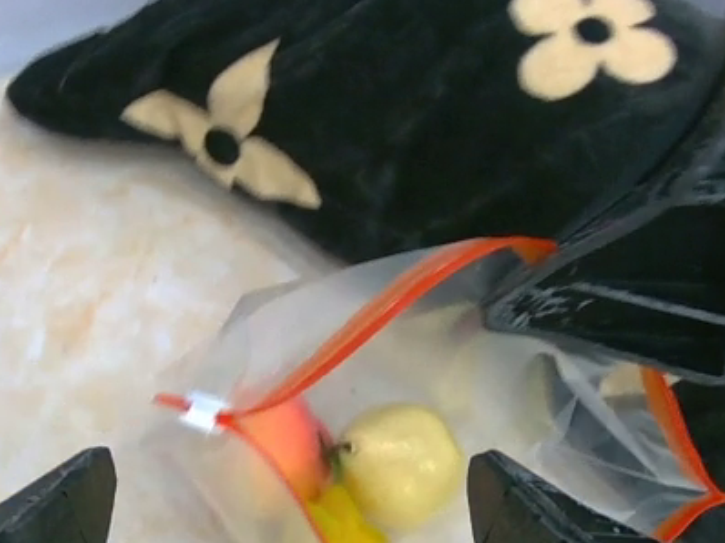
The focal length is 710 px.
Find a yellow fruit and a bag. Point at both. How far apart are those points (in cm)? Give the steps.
Yellow fruit: pixel (401, 458), depth ≈ 38.5 cm
Bag: pixel (337, 503), depth ≈ 37.5 cm
Offset across the image ≈ 4.2 cm
Depth offset = 38.5 − 37.5 = 1.0 cm
Distance = √(offset across the image² + depth offset²) = √(4.2² + 1.0²) = 4.3 cm
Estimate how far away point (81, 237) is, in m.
0.52
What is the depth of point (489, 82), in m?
0.44
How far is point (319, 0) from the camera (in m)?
0.46
